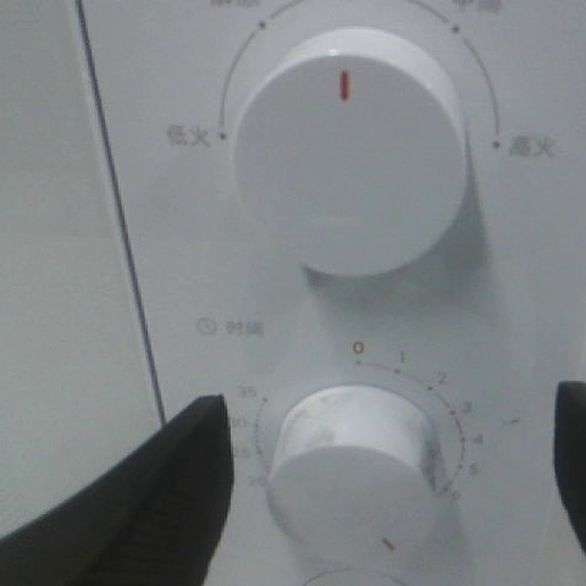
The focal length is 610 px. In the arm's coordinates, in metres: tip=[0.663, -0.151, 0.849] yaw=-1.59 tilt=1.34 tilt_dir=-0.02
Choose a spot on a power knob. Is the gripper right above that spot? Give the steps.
Power knob: pixel (349, 151)
Where the gripper would land: (384, 428)
Gap right in the picture: about -0.007 m
Gap up in the picture: about 0.004 m
Picture right, in the arm's axes = (cos(yaw), sin(yaw)) = (cos(-1.59), sin(-1.59)) = (-0.019, -1.000)
Picture up, in the arm's axes = (-sin(yaw), cos(yaw)) = (1.000, -0.019)
Move = gap right * picture right + gap up * picture up = -0.007 * (-0.019, -1.000) + 0.004 * (1.000, -0.019) = (0.004, 0.007) m
Goal = tip + move = (0.663, -0.151) + (0.004, 0.007) = (0.667, -0.144) m
Length of the move = sqrt(0.004^2 + 0.007^2) = 0.008 m
Lined up (within 0.02 m)? 0.008 < 0.02, so yes
